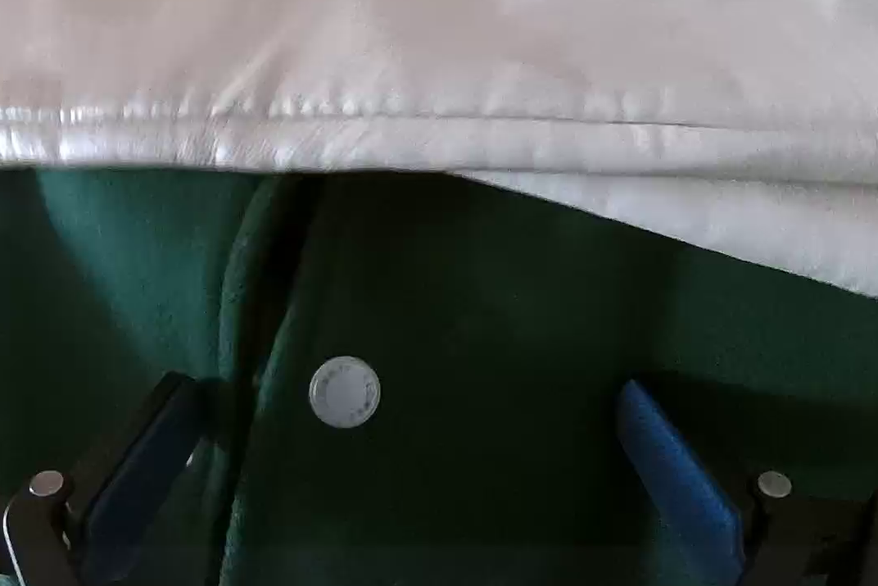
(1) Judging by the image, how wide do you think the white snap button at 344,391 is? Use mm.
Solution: roughly 16 millimeters
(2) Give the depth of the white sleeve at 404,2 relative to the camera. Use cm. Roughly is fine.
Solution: roughly 10 centimeters
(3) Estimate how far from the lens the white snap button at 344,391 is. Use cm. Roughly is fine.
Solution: roughly 10 centimeters
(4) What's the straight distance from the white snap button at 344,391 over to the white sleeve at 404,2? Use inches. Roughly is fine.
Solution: roughly 3 inches
